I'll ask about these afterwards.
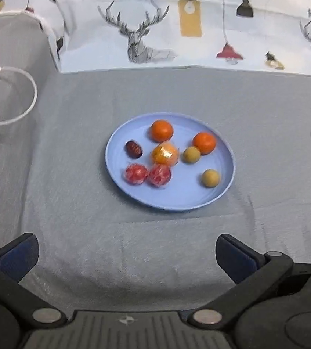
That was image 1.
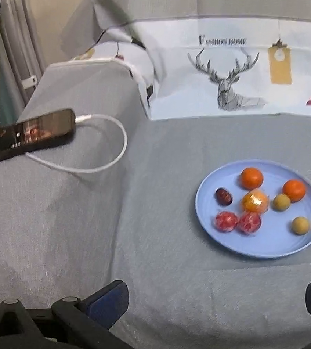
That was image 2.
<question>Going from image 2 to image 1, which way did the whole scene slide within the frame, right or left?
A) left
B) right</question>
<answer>A) left</answer>
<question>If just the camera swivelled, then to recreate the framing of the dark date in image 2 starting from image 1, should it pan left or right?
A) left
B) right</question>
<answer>A) left</answer>
